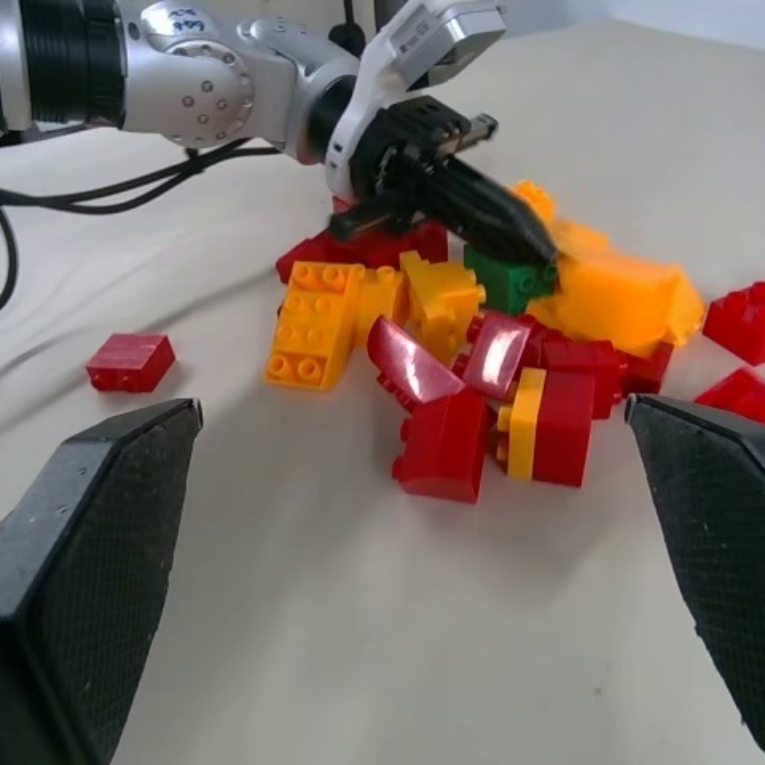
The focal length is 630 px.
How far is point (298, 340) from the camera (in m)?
0.285
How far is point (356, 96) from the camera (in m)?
0.294
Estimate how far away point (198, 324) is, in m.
0.345
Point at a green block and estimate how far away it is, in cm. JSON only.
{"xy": [512, 276], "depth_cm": 28.1}
